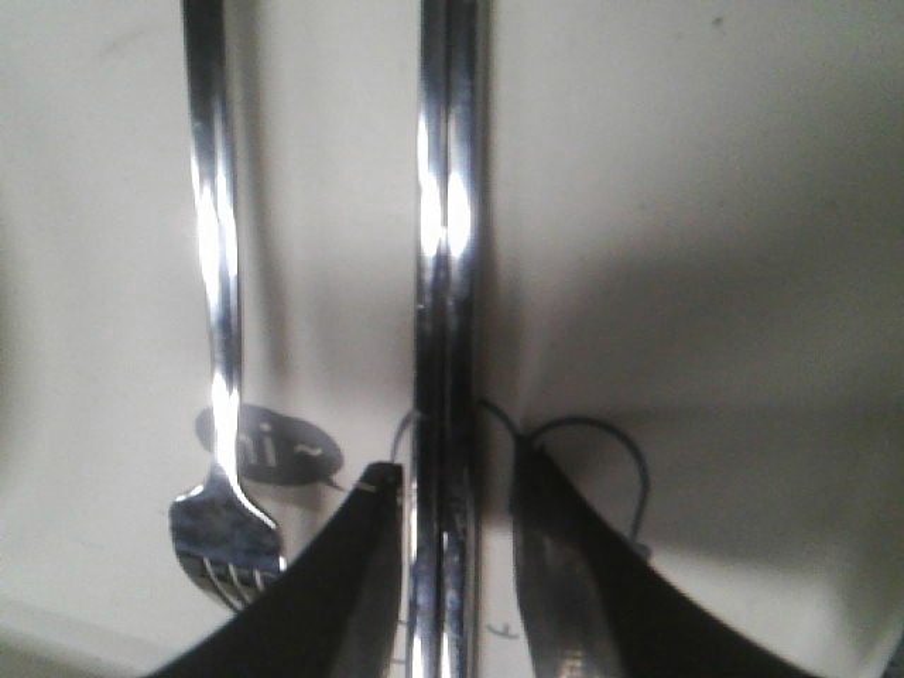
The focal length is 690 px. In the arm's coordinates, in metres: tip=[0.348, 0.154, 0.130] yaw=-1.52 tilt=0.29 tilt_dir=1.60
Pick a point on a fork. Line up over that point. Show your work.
Fork: at (218, 366)
Spot straight below the gripper: (482, 474)
Error right in the image ≈ -0.049 m
Error up in the image ≈ 0.020 m
Image right, in the arm's axes = (cos(yaw), sin(yaw)) = (cos(-1.52), sin(-1.52)) = (0.051, -0.999)
Image up, in the arm's axes = (-sin(yaw), cos(yaw)) = (0.999, 0.051)
Move = error right × image right + error up × image up = -0.049 × (0.051, -0.999) + 0.020 × (0.999, 0.051) = (0.017, 0.050) m
New position = tip + move = (0.348, 0.154) + (0.017, 0.050) = (0.365, 0.204) m
Length of the move = √(0.017² + 0.050²) = 0.053 m
Lined up before the move (within 0.02 m)? 0.053 ≥ 0.02, so no
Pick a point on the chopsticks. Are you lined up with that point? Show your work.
Chopsticks: at (447, 339)
Spot straight below the gripper: (482, 474)
Error right in the image ≈ -0.006 m
Error up in the image ≈ 0.026 m
Image right, in the arm's axes = (cos(yaw), sin(yaw)) = (cos(-1.52), sin(-1.52)) = (0.051, -0.999)
Image up, in the arm's axes = (-sin(yaw), cos(yaw)) = (0.999, 0.051)
Move = error right × image right + error up × image up = -0.006 × (0.051, -0.999) + 0.026 × (0.999, 0.051) = (0.026, 0.007) m
New position = tip + move = (0.348, 0.154) + (0.026, 0.007) = (0.374, 0.161) m
Length of the move = √(0.026² + 0.007²) = 0.027 m
Lined up (within 0.02 m)? 0.027 ≥ 0.02, so no
